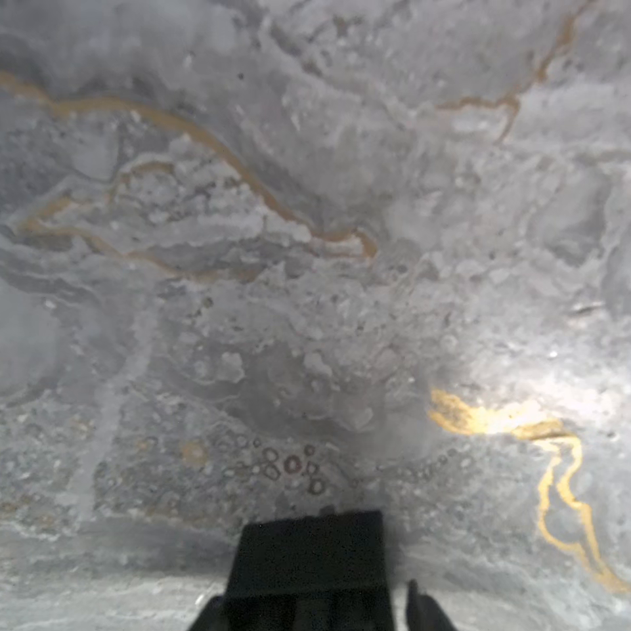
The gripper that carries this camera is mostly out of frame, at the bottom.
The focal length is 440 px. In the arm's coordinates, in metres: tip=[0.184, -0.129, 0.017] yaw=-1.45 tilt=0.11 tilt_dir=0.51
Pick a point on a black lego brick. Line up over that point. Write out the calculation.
Black lego brick: pixel (306, 559)
Spot straight below the gripper: (324, 622)
Error right in the picture ~ -0.003 m
Error up in the picture ~ 0.016 m
Picture right, in the arm's axes = (cos(yaw), sin(yaw)) = (cos(-1.45), sin(-1.45)) = (0.121, -0.993)
Picture up, in the arm's axes = (-sin(yaw), cos(yaw)) = (0.993, 0.121)
Move = error right * picture right + error up * picture up = -0.003 * (0.121, -0.993) + 0.016 * (0.993, 0.121) = (0.016, 0.005) m
Goal = tip + move = (0.184, -0.129) + (0.016, 0.005) = (0.200, -0.124) m
Length of the move = sqrt(0.016**2 + 0.005**2) = 0.017 m
Lined up to begin with (within 0.02 m)? 0.017 < 0.02, so yes
